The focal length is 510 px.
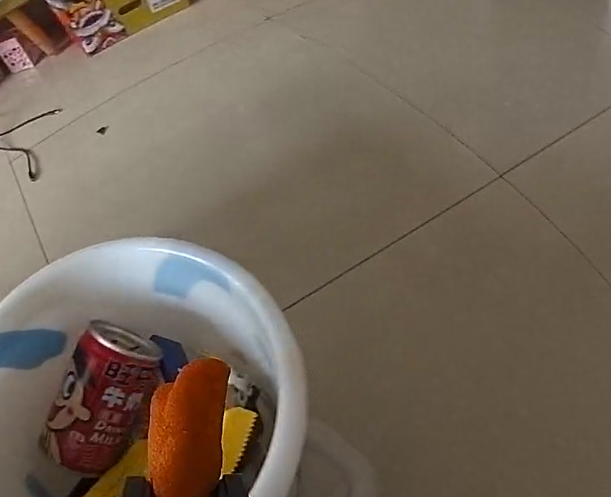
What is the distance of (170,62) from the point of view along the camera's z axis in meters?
0.942

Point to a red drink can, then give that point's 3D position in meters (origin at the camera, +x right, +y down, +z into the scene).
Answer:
(104, 398), at (-0.111, 0.082, 0.256)

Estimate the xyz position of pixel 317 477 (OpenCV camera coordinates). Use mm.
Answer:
(14, 167, 348)

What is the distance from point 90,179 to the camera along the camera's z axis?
2.512 ft

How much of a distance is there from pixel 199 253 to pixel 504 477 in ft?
1.283

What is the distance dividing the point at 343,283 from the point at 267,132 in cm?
29.7

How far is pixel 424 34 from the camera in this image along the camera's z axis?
906 millimetres

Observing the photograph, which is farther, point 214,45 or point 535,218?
point 214,45

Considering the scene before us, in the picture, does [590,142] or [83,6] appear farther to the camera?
[83,6]

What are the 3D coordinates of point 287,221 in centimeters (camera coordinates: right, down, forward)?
(-2.3, -3.5, 65.9)

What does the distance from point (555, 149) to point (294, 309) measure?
0.480 m

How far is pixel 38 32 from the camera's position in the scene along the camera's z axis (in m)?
1.008

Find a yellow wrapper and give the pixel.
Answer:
(108, 496)

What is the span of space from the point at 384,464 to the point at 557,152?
0.529 m

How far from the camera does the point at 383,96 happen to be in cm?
79.6

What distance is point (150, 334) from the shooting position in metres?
0.305

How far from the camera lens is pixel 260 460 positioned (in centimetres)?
23.8

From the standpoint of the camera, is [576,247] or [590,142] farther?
[590,142]

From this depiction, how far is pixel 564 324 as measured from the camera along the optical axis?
0.538 metres
